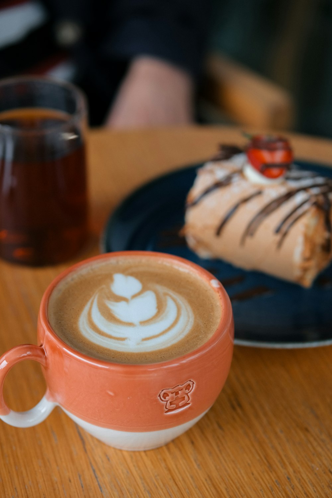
Input: Estimate how far from the lens the cherry on pastry is. Tell me briefly.
Output: Somewhere near 436 mm.
Input: The cherry on pastry — how wide is it in reality? Tell me briefly.
Output: The cherry on pastry: about 26 mm.
